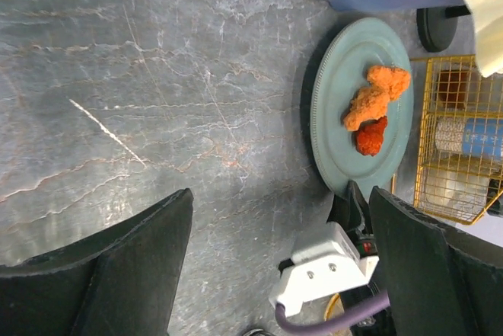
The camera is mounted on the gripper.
Q: Report the distance the teal plate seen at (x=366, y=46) lies ahead of the fingertips along the gripper's heading. Give it in inches.
A: Approx. 10.4 inches.
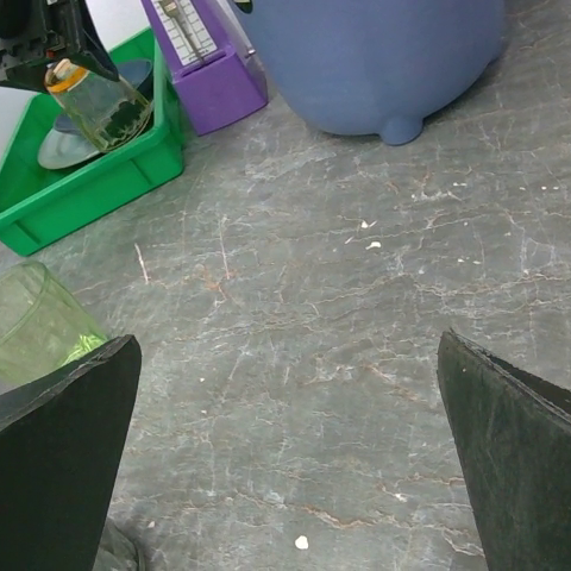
Q: Report the distance the green cup lies ahead of the fingertips along the gripper's heading. Give it in inches.
A: Approx. 4.3 inches.
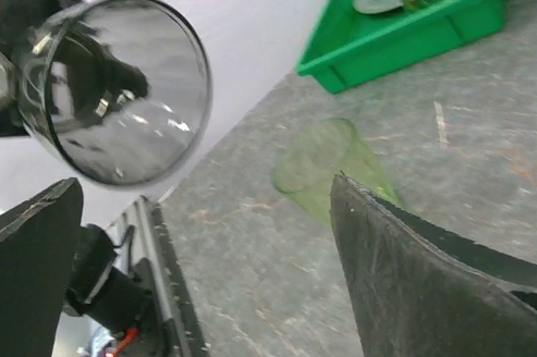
Q: Report the distance the green tray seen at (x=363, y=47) lies ahead of the fingertips along the gripper's heading. Give it in inches.
A: Approx. 13.2 inches.
